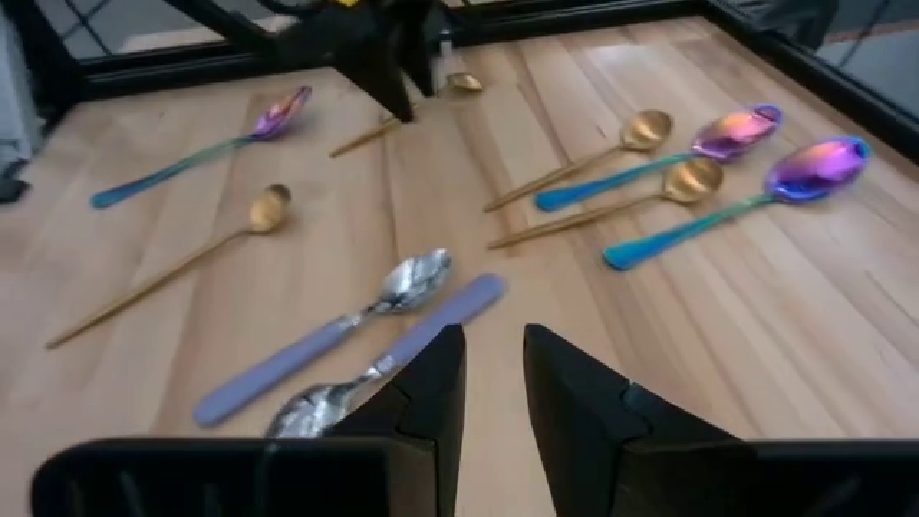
Question: Suppose a radar at the camera lens pinged once. Would the echo off the purple-and-teal spoon at 276,119 arrive before the echo off the silver spoon at 417,279?
1) yes 2) no
Answer: 2) no

Question: Of the gripper's left or right sides in the wrist camera view, which one lacks the gold spoon at 694,178?
1) right 2) left
Answer: 2) left

Question: Is the teal handle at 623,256's center x pixel coordinate less than the silver spoon at 417,279's?
1) yes 2) no
Answer: 2) no

Question: Looking from the camera, where would a wedge on the teal handle stop it from drifting sideways into the purple-and-teal spoon at 276,119, left or right?
1) right 2) left
Answer: 2) left

Question: To guard the gold spoon at 694,178 against a sideways collision with the silver spoon at 417,279, on which side of the gold spoon at 694,178 should a bumper go, left or right?
1) right 2) left
Answer: 2) left

Question: A gripper starting at the camera moves straight at a fixed speed. Which of the silver spoon at 417,279 or the purple-and-teal spoon at 276,119 takes more time to reach?
1) the silver spoon 2) the purple-and-teal spoon
Answer: 2) the purple-and-teal spoon

